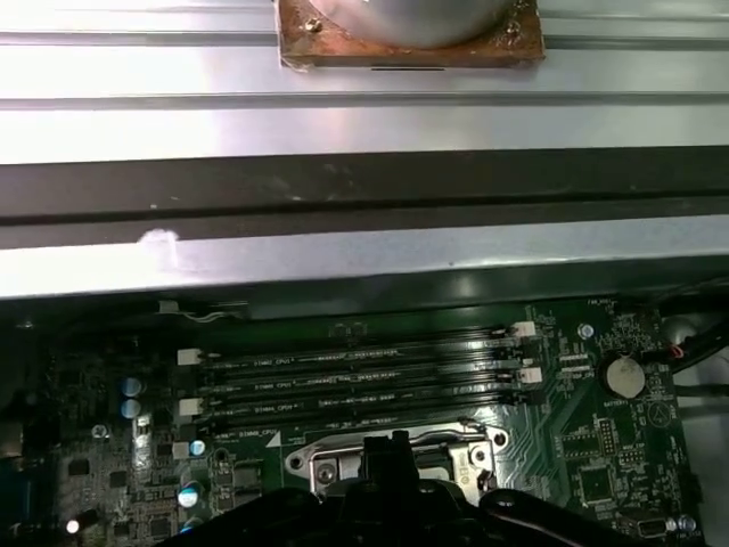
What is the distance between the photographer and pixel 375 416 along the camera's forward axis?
20.5 cm

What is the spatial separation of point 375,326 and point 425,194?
0.150 m

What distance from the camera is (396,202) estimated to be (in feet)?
0.217

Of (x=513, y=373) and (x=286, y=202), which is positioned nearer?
(x=286, y=202)

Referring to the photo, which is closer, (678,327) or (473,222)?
(473,222)

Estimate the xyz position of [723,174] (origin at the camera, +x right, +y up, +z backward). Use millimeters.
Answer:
(60, 17, -74)

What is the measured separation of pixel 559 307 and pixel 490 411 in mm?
64

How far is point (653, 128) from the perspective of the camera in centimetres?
27.7

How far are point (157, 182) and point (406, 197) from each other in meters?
0.035

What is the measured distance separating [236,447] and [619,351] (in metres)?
0.188

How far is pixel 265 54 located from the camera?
0.838 ft

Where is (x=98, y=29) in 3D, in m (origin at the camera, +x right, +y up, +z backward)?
(-0.145, 0.137, -0.245)

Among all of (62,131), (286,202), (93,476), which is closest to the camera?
(286,202)

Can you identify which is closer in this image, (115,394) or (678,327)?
(115,394)

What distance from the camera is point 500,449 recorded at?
0.210 meters

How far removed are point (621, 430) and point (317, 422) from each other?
0.148 meters

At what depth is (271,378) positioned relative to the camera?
0.202m

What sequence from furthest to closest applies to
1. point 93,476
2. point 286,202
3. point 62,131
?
point 62,131, point 93,476, point 286,202

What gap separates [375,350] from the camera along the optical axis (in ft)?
0.688

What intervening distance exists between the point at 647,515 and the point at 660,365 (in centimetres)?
7.1

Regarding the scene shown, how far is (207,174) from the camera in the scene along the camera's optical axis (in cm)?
6.3

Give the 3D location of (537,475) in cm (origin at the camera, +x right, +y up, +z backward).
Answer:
(8.2, -9.2, -21.0)

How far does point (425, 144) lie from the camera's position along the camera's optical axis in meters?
0.258
